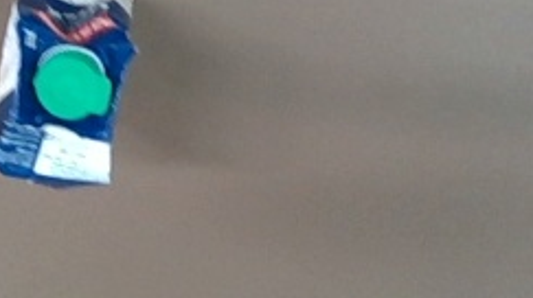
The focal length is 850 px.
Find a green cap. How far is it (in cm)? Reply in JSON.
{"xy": [73, 86], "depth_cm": 39.3}
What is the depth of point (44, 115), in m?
0.397
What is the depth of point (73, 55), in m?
0.392
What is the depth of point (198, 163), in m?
0.611
